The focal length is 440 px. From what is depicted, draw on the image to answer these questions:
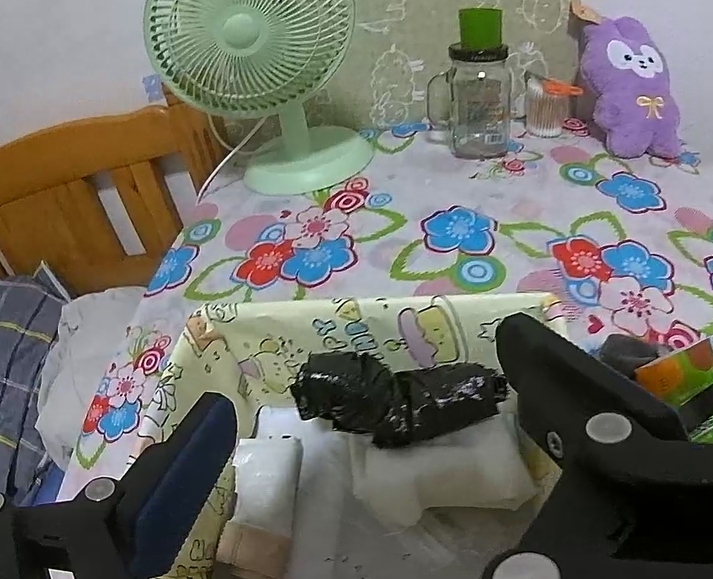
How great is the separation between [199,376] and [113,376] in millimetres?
179

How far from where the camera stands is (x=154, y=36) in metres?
0.365

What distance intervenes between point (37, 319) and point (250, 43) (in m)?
0.693

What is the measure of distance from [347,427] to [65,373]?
0.447 m

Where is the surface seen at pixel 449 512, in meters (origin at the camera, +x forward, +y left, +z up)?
(0.212, -0.047, -0.120)

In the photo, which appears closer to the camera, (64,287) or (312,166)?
(312,166)

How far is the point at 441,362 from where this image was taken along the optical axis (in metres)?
0.234

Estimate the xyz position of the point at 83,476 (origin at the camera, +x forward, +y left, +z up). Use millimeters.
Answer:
(269, 212, -142)

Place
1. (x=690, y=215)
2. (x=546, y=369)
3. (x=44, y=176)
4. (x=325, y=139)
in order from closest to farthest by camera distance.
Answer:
(x=546, y=369) < (x=690, y=215) < (x=325, y=139) < (x=44, y=176)

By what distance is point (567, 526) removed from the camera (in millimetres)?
45

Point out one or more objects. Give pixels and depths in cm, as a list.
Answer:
- fabric bin [362, 328]: 22.8 cm

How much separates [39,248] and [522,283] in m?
0.961

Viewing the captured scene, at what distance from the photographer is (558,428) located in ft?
0.218

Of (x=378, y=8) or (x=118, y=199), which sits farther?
(x=118, y=199)

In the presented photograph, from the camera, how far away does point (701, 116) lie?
22.07 inches

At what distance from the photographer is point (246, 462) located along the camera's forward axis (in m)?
0.241

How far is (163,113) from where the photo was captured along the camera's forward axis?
60.1 centimetres

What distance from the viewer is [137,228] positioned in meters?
0.762
